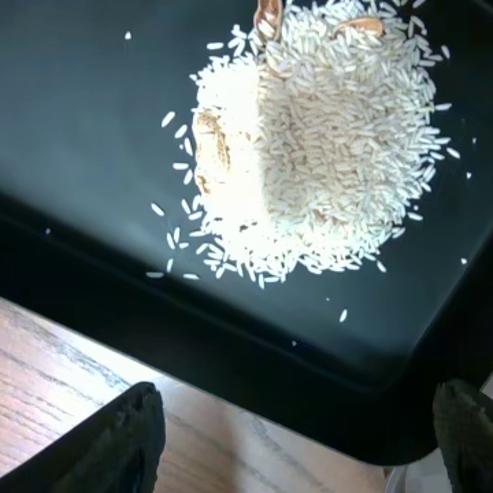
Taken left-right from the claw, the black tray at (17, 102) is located 0.108 meters to the left.
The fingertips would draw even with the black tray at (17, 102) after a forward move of 0.108 meters.
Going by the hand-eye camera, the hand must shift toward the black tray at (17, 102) up.
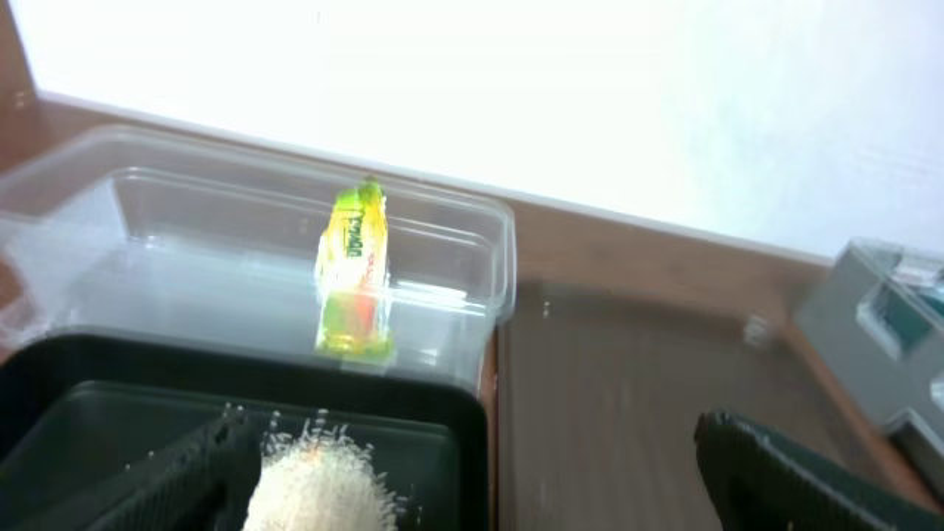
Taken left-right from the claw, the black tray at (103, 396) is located 0.232 meters to the left.
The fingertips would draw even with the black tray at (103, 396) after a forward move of 0.159 meters.
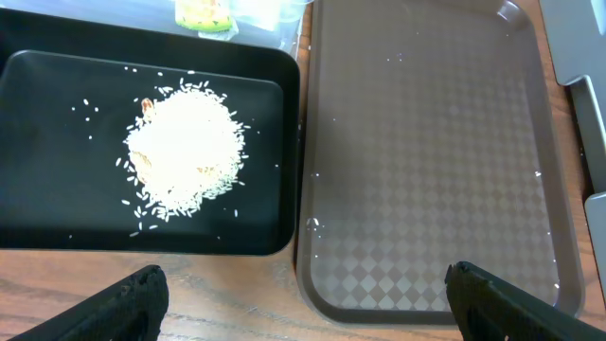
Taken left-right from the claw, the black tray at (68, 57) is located 0.221 meters to the left.
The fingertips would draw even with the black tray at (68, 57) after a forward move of 0.230 meters.
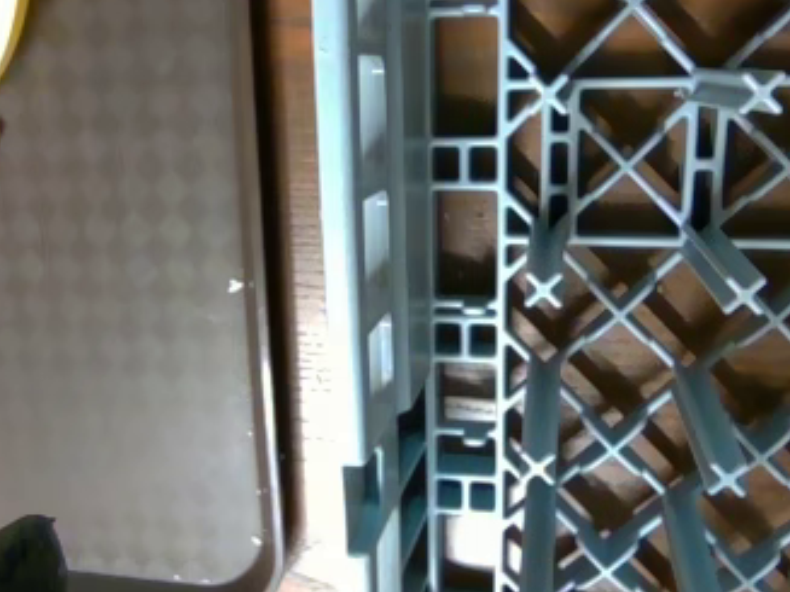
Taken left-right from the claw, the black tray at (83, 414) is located 0.156 meters to the left.
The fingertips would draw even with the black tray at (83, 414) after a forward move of 0.233 meters.
